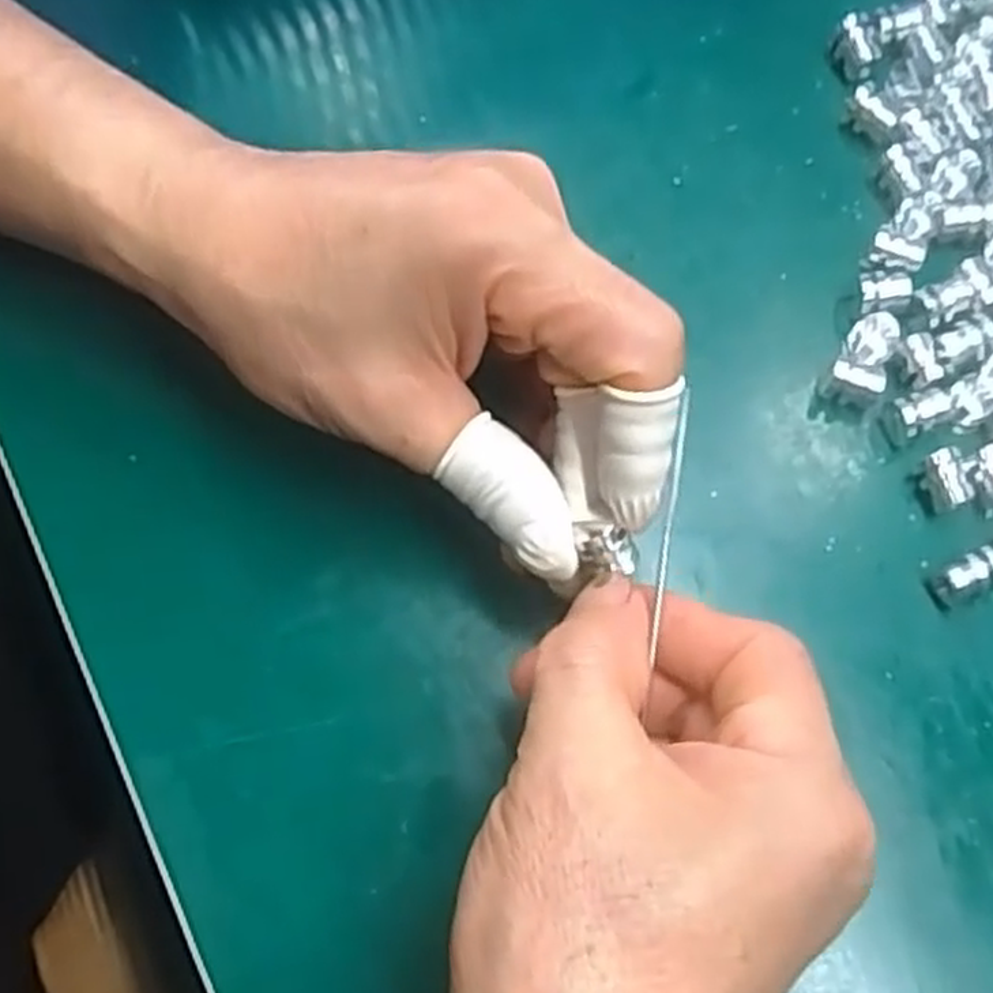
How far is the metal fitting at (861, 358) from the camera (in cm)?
29.8
